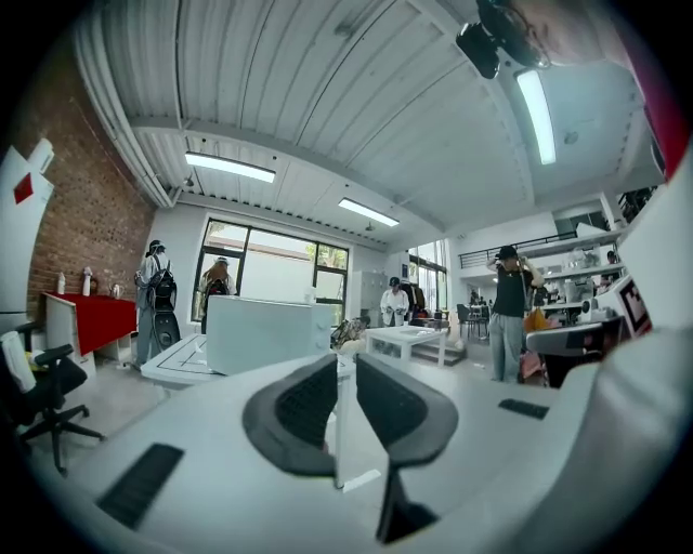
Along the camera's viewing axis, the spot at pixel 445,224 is 3.34 metres out.
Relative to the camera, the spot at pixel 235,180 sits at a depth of 2.17 metres.
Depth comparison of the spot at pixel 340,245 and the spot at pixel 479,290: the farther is the spot at pixel 479,290.
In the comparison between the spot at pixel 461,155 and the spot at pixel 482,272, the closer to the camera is the spot at pixel 461,155.
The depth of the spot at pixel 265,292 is 3.30 metres.
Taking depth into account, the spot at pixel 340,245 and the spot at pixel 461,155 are 3.31 metres apart.
